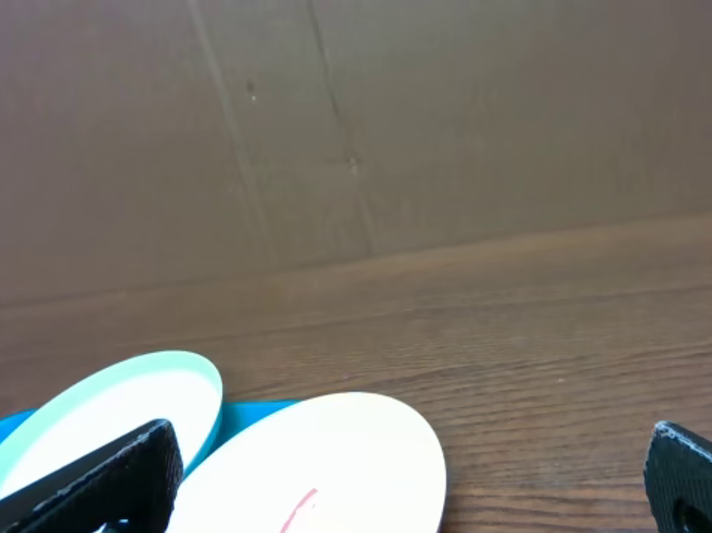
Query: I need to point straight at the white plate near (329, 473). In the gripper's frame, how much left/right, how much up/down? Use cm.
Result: left 5.3, down 17.7
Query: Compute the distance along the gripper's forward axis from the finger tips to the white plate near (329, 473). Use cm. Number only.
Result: 15.6
